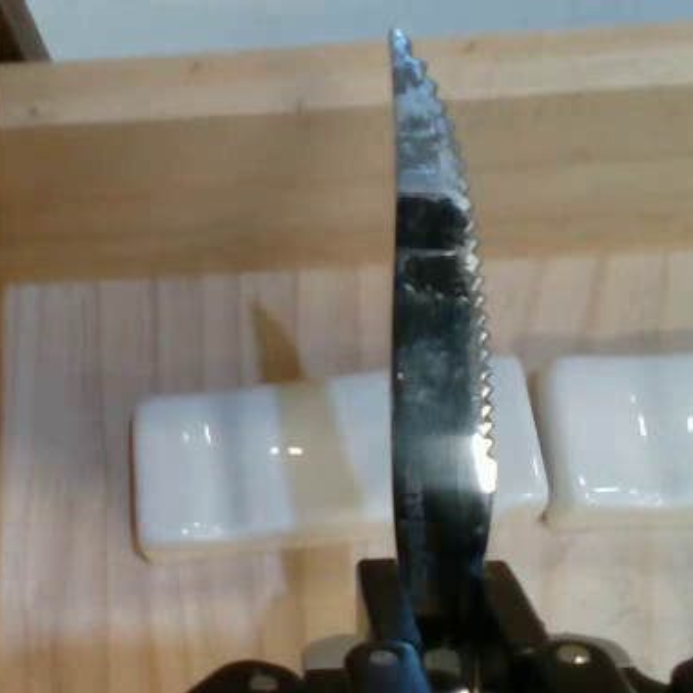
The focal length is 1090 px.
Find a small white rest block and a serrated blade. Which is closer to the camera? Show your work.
Small white rest block: at (280, 467), depth: about 28.2 cm
Serrated blade: at (441, 390), depth: about 17.2 cm
Depths: 17.2 < 28.2
Closer to the camera: serrated blade
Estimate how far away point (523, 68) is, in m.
0.226
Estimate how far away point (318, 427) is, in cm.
28.4
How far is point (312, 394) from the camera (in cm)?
28.7
